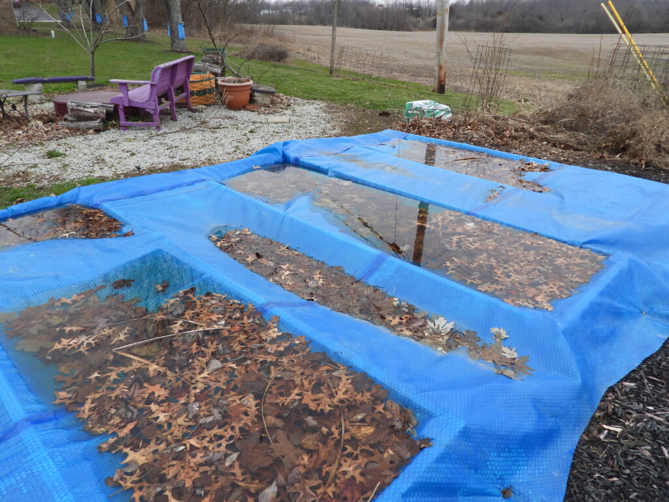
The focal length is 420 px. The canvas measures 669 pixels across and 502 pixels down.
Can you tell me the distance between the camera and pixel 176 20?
1631 centimetres

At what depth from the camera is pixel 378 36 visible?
116 ft

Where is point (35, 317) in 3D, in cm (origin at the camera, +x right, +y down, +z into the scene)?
(-187, 41, 261)

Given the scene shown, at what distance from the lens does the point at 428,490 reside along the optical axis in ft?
5.66

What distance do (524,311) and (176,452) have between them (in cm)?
220

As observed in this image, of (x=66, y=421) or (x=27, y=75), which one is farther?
(x=27, y=75)

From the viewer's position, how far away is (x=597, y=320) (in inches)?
112

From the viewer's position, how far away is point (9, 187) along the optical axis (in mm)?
4797

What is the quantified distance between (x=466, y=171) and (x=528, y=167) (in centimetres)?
86

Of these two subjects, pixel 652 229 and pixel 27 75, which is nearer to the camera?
pixel 652 229

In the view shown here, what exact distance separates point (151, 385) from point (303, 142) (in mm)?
4358

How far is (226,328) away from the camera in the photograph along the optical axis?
256cm

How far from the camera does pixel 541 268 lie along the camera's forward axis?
11.2 ft

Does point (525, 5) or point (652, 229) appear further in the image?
point (525, 5)

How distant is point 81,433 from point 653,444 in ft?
9.12

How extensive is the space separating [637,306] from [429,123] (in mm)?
5454

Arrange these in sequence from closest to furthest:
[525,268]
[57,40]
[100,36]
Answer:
[525,268], [100,36], [57,40]

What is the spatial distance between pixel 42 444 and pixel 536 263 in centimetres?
346

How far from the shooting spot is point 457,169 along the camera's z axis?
561cm

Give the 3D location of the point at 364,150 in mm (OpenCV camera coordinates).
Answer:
(424, -1440, 5961)

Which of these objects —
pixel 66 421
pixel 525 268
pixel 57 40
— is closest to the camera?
pixel 66 421

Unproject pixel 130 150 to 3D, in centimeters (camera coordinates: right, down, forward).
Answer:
(-306, -151, 629)

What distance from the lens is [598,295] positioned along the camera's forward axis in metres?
2.98
